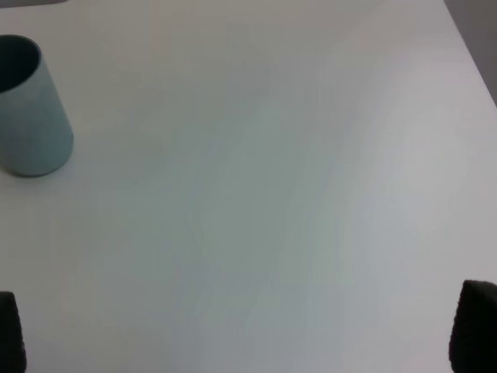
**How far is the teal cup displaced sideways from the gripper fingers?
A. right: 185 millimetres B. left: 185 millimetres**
B.

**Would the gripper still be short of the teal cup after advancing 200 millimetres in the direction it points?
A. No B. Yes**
B.

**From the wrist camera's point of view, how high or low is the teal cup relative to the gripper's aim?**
up: 6 millimetres

